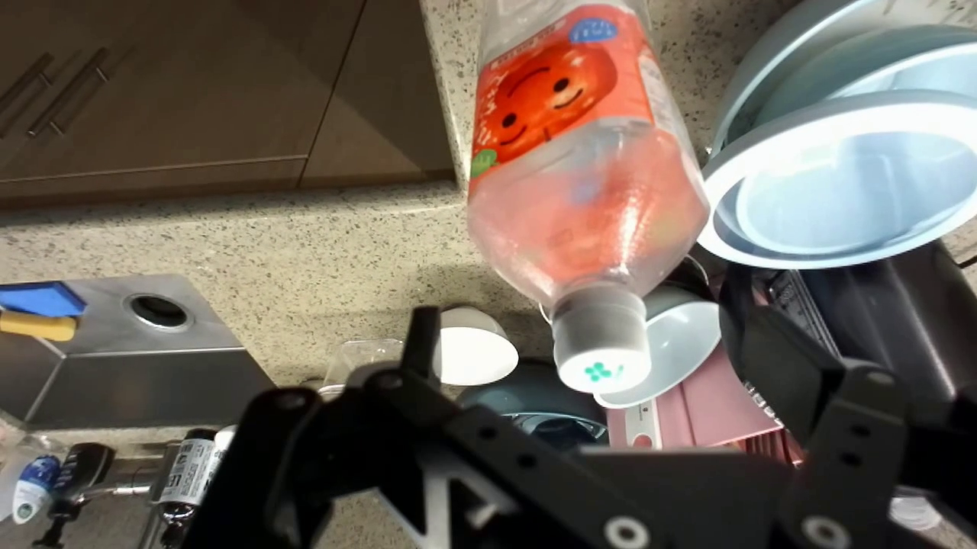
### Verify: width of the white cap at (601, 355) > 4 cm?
No.

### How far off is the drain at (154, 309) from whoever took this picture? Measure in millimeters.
Approximately 976 mm.

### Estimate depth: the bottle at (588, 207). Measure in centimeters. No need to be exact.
Approximately 19 cm.

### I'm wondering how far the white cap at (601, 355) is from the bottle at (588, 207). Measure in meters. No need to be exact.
Approximately 0.05 m.

